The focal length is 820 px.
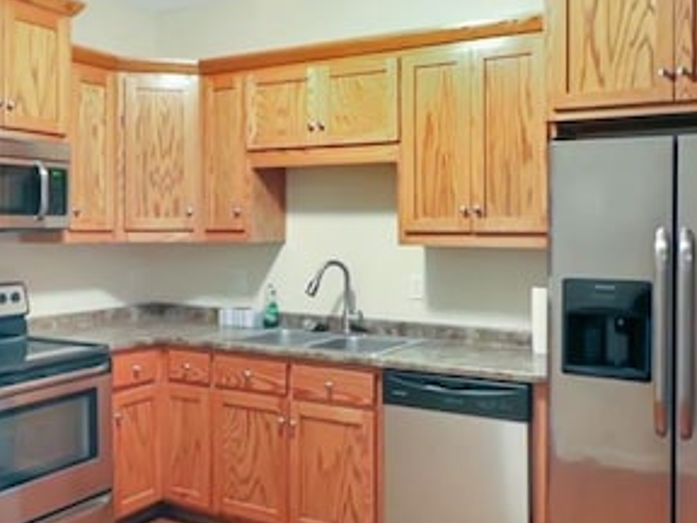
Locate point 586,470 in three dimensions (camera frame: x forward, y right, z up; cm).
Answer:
(272, 79, -70)

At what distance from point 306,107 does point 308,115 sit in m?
0.04

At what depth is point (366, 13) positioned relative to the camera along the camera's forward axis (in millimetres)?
4155

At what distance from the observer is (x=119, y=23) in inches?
185

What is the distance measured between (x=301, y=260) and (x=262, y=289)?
302 millimetres

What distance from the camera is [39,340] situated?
3865 millimetres

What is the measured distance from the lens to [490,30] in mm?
3465

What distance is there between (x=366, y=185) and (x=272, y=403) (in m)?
1.21

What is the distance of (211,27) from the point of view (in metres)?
4.71

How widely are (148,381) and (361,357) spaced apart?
1150mm

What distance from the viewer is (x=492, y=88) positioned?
11.4ft

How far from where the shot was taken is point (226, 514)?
3832 millimetres

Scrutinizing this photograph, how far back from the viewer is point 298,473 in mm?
3607

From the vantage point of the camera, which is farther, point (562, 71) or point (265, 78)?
point (265, 78)

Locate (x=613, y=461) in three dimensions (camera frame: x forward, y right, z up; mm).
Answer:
(2671, 863, -654)

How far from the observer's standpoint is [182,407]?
3.98 m

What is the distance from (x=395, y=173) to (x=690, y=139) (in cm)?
171

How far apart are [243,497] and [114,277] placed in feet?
5.09

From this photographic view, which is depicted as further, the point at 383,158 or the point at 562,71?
the point at 383,158

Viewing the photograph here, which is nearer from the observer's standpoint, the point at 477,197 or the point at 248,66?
the point at 477,197

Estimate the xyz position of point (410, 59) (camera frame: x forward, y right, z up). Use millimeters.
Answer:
(3677, 269, 888)
